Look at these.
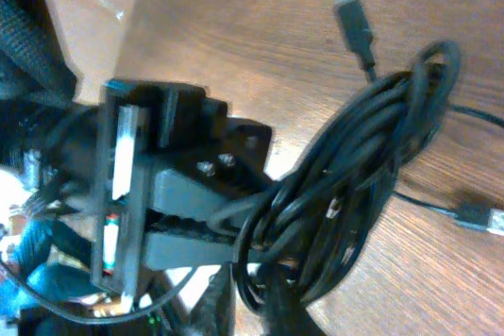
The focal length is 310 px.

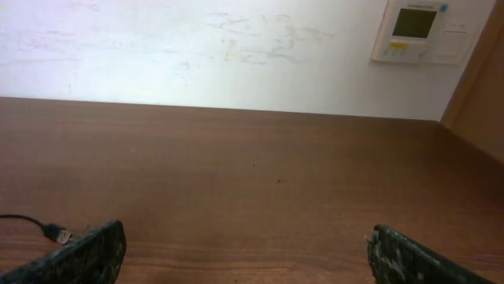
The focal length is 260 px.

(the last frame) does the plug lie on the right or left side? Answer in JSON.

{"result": "left"}

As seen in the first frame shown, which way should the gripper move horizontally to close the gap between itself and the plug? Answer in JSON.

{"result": "right"}

